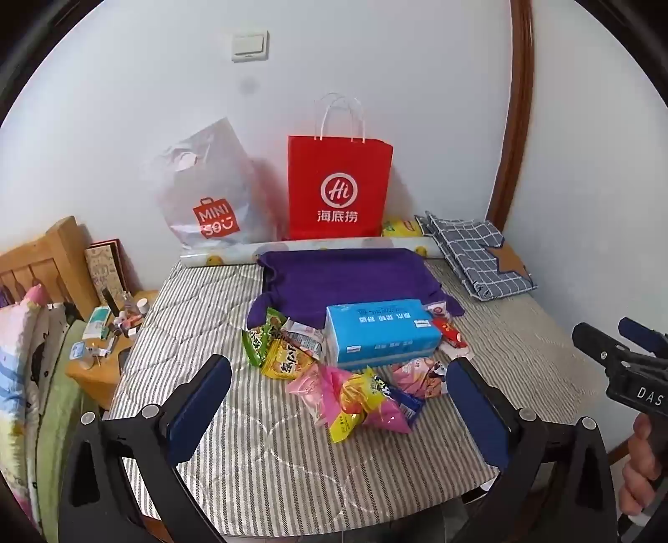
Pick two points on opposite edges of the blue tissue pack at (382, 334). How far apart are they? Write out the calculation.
Physical size ~ 9.4 cm
Edge pixels: (379, 302), (385, 364)
Size in the image = sqrt((385 - 379)**2 + (364 - 302)**2) = 62 px
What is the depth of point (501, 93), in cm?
52.7
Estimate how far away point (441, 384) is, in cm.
28.5
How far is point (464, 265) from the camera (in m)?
0.545
